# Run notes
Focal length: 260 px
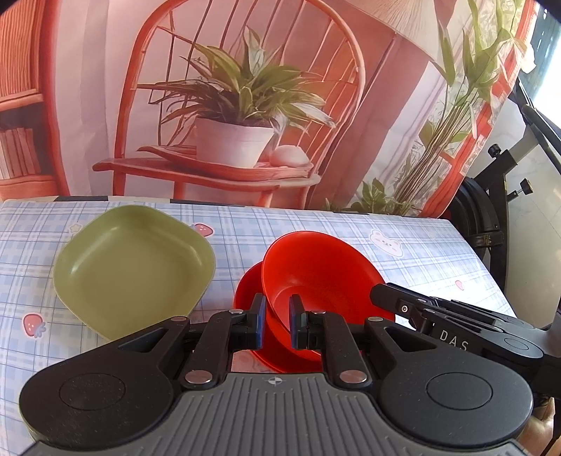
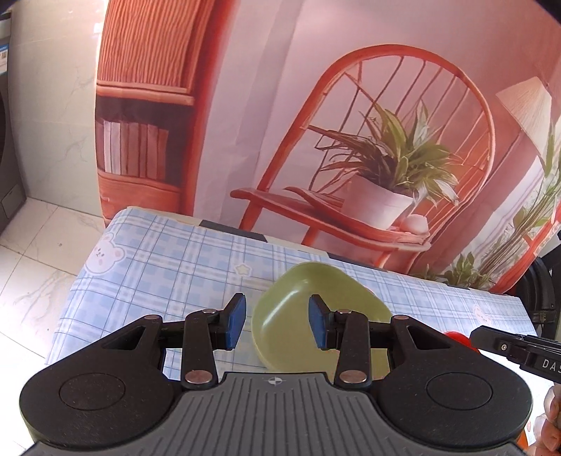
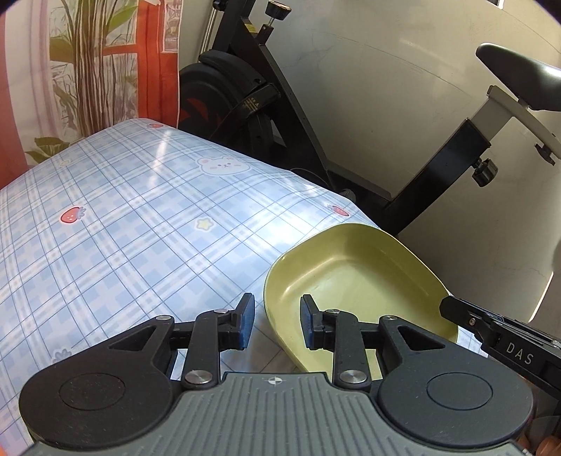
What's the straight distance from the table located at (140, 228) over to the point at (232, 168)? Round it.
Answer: approx. 14 cm
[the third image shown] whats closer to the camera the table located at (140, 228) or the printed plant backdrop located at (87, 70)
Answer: the table
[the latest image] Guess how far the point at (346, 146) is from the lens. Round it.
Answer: approx. 78 cm
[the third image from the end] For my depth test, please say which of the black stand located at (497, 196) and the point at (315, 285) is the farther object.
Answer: the black stand located at (497, 196)
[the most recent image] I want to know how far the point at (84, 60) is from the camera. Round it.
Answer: approx. 31 cm
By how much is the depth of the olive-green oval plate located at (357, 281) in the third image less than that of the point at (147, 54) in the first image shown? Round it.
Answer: 7 cm
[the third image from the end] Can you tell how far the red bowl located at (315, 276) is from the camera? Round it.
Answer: approx. 21 cm
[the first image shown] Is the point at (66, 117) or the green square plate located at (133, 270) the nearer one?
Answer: the green square plate located at (133, 270)
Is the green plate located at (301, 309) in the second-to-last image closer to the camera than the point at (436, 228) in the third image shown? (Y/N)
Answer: Y
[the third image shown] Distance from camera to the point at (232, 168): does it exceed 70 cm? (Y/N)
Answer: N
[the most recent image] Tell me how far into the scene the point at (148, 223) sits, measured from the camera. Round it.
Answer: approx. 22 cm
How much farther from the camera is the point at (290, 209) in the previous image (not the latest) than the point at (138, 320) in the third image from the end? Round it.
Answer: 27 cm
